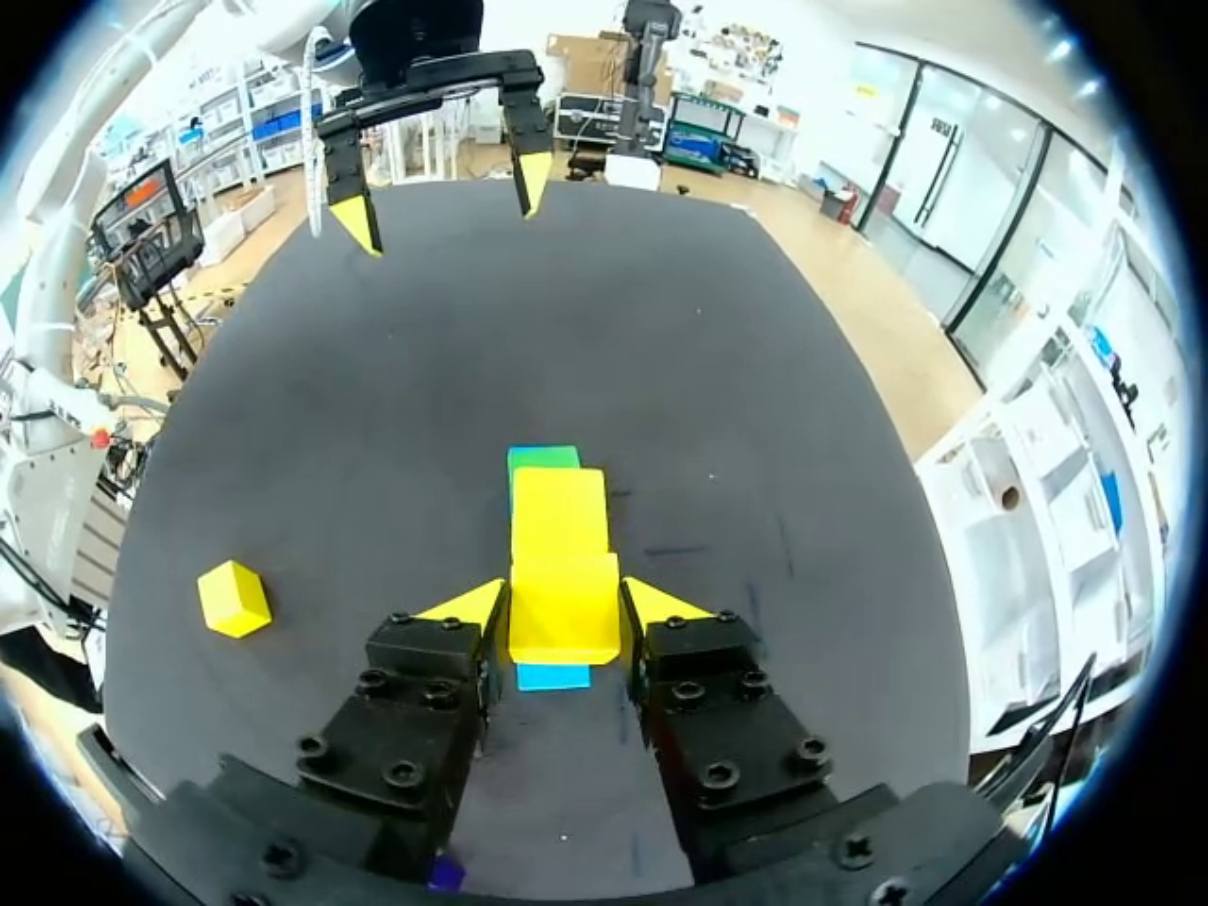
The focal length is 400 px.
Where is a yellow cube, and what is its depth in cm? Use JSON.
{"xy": [559, 508], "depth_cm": 12.5}
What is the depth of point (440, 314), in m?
0.302
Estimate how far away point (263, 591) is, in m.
0.164
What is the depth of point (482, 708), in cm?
6.2
